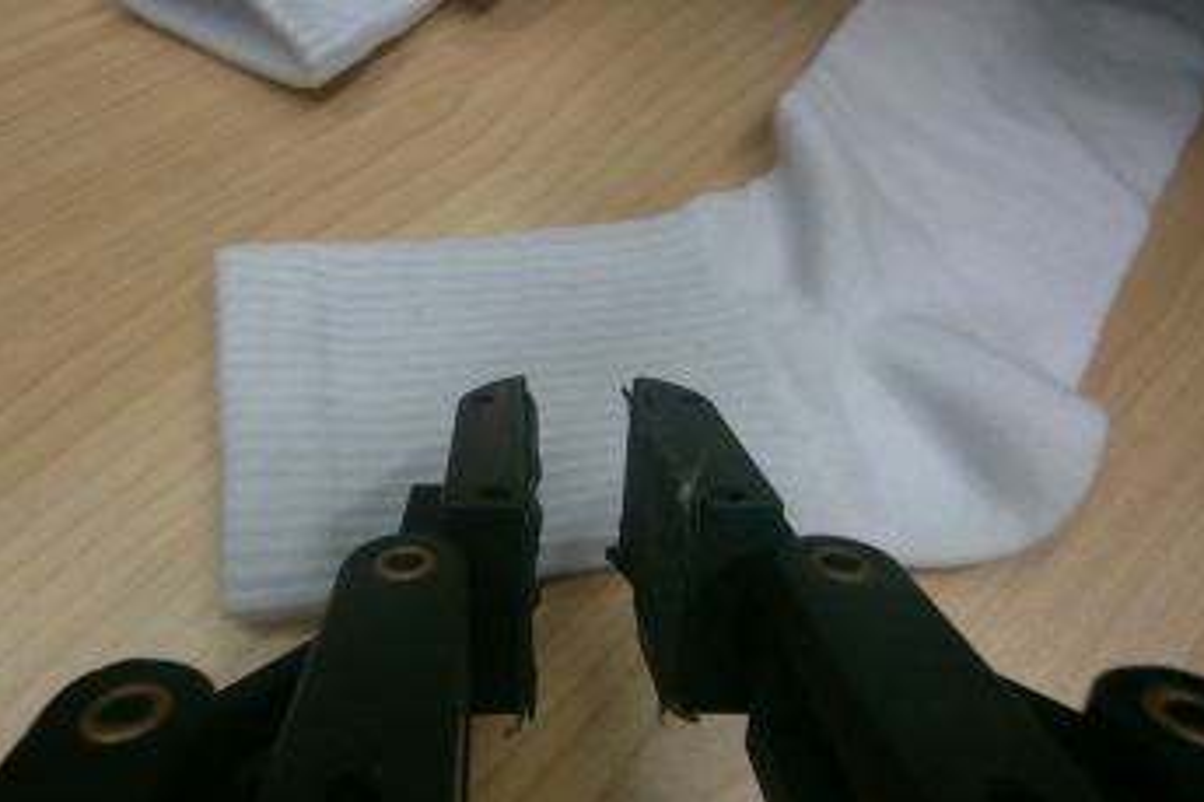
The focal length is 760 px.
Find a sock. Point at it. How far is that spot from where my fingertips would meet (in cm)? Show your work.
Where the fingertips would meet: at (576, 464), depth ≈ 11.2 cm
Sock: at (869, 295), depth ≈ 14.8 cm
Forward = object depth − fingertip depth = 14.8 − 11.2 = 3.6 cm
Right of the fingertips ≈ 6.1 cm
Down from the fingertips ≈ -3.1 cm
Straight-line distance = √(forward² + right² + down²) = √(3.6² + 6.1² + (-3.1)²) = 7.7 cm
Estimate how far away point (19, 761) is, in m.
0.054
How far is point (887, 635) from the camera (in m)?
0.061
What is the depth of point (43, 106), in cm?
17.1
